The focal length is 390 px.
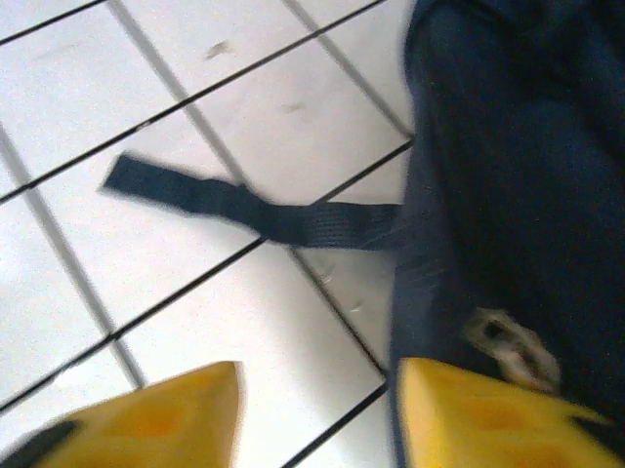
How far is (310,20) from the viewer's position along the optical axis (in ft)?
0.849

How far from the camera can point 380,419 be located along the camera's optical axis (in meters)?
0.189

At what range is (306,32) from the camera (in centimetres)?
25.5

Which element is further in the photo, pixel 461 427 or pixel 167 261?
pixel 167 261

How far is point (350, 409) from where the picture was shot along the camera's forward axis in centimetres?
18.9

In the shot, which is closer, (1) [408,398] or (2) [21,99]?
(1) [408,398]

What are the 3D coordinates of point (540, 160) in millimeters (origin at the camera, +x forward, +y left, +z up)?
(215, -129, 44)

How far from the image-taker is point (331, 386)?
0.192m

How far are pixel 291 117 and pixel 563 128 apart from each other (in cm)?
16.1

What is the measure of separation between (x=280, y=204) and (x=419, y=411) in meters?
0.156

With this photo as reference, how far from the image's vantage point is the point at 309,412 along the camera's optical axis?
18.8 centimetres

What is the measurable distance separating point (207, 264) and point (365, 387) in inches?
4.07

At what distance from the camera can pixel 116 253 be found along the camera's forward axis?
204mm

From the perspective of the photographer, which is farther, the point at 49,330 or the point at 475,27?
the point at 475,27

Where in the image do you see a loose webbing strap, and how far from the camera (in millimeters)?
[235, 205], 213 millimeters

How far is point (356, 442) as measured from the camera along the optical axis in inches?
7.28

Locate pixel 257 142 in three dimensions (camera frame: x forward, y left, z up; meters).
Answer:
(0.229, 0.033, 0.057)

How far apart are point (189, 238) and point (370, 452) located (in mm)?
142
